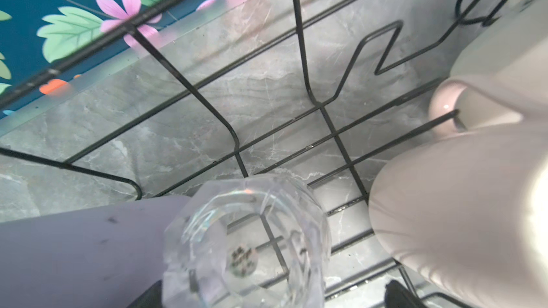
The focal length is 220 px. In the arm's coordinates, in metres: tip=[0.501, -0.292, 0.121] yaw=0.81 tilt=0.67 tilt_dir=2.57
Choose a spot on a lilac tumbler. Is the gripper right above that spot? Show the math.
Lilac tumbler: at (63, 259)
Going straight down, the gripper lands at: (276, 295)
Offset right in the image ≈ -0.074 m
Offset up in the image ≈ 0.018 m
Image right, in the arm's axes = (cos(yaw), sin(yaw)) = (cos(0.81), sin(0.81)) = (0.689, 0.724)
Image up, in the arm's axes = (-sin(yaw), cos(yaw)) = (-0.724, 0.689)
Move = offset right × image right + offset up × image up = -0.074 × (0.689, 0.724) + 0.018 × (-0.724, 0.689) = (-0.064, -0.041) m
New position = tip + move = (0.501, -0.292) + (-0.064, -0.041) = (0.437, -0.333) m
Length of the move = √((-0.064)² + (-0.041)²) = 0.076 m
Lined up (within 0.02 m)? 0.076 ≥ 0.02, so no
